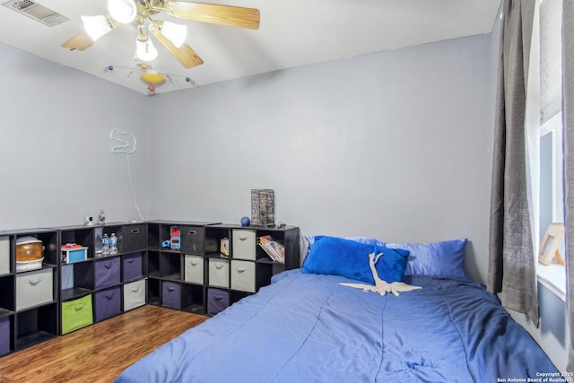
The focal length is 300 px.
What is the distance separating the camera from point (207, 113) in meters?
3.48

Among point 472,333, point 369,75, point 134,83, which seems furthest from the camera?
point 134,83

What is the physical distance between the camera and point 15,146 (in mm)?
2604

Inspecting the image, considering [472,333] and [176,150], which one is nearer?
[472,333]

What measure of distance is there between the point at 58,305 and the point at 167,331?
923 mm

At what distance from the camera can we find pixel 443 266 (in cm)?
228

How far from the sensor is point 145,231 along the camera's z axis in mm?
3334

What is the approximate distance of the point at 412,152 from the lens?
8.45ft

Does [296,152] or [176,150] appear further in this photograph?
[176,150]

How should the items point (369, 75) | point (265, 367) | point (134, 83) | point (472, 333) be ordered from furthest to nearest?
point (134, 83)
point (369, 75)
point (472, 333)
point (265, 367)

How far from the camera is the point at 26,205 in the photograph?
2.67 metres

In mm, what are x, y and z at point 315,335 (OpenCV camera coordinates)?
(128, 653, 1373)

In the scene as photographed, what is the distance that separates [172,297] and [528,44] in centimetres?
342

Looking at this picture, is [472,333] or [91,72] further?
[91,72]

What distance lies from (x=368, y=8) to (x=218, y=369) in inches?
89.5

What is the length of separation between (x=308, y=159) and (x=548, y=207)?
1.85 metres

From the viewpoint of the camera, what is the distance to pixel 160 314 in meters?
3.06

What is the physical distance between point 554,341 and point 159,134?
3901 mm

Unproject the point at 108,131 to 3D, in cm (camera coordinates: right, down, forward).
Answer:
(-197, -66, 334)

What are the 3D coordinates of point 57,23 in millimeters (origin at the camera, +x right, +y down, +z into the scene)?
(-1691, -1237, 2238)

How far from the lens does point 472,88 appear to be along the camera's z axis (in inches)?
94.7

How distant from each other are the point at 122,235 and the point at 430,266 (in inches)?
113

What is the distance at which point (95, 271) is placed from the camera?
2852mm
